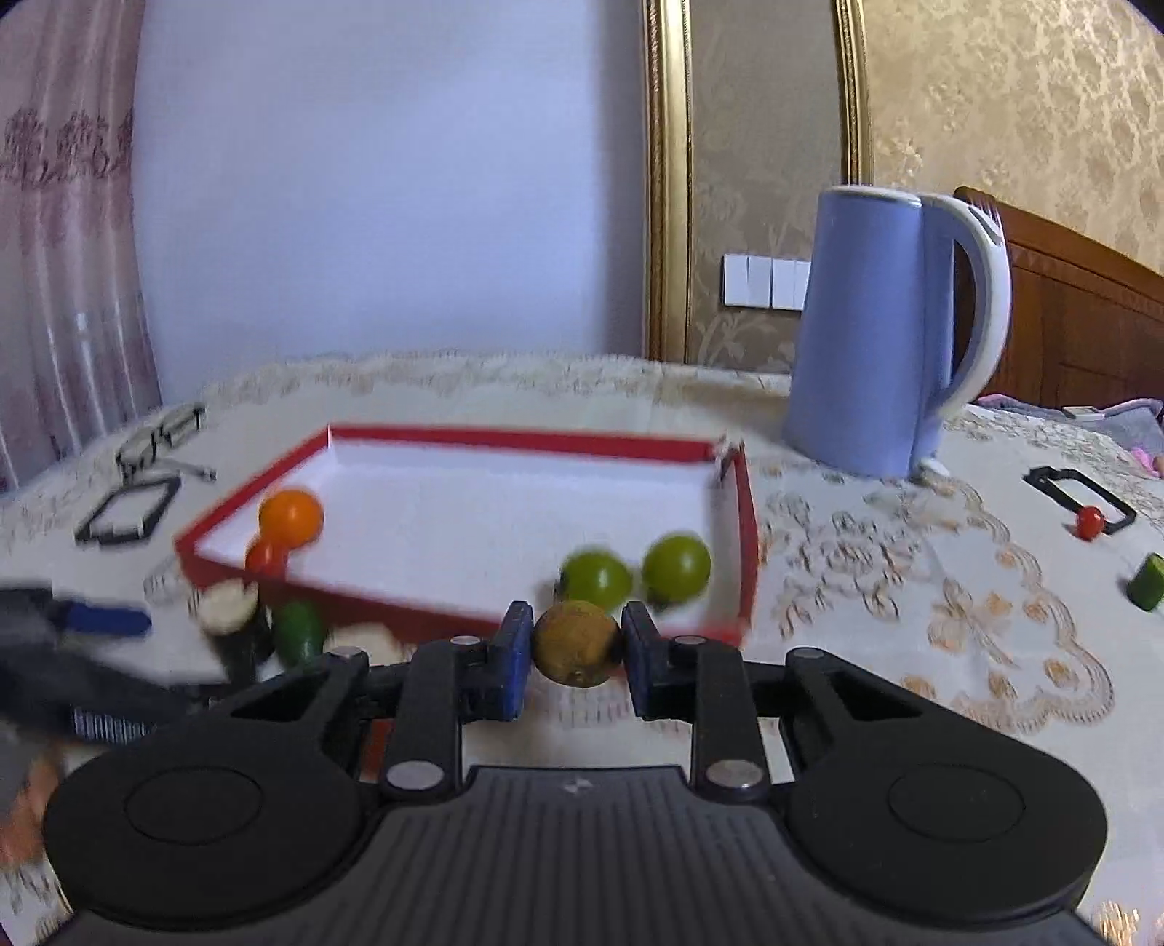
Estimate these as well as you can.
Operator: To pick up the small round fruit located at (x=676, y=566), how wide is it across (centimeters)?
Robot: 3 centimeters
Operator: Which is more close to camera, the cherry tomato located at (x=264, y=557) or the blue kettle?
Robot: the cherry tomato
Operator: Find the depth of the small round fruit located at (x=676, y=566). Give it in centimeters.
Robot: 25 centimeters
